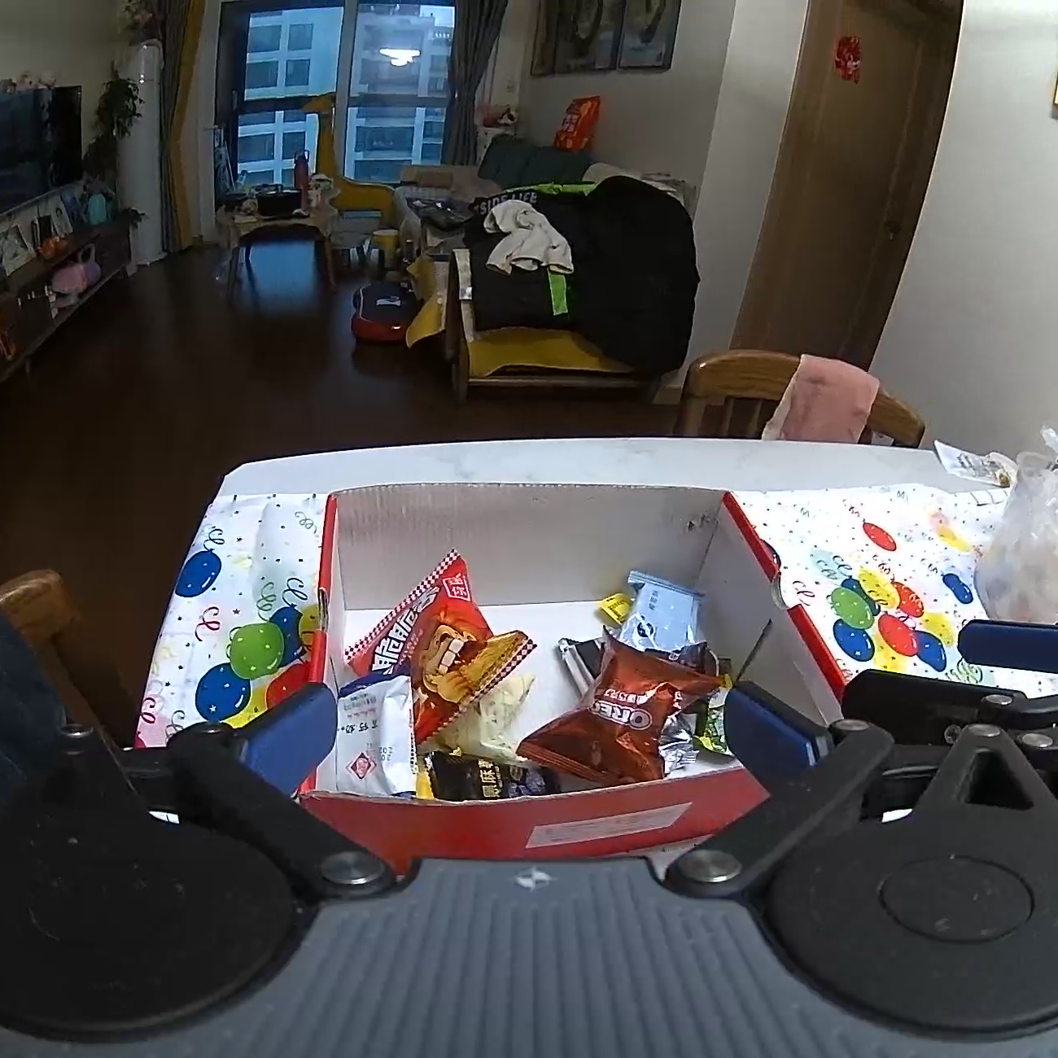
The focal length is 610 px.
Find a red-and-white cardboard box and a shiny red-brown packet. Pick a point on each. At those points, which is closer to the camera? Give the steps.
Red-and-white cardboard box: at (544, 553), depth ≈ 43.7 cm
Shiny red-brown packet: at (608, 740), depth ≈ 31.5 cm
Depths: 31.5 < 43.7
Answer: shiny red-brown packet
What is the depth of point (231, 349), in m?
2.416
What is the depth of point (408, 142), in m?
3.928
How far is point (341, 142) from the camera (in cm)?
372.2
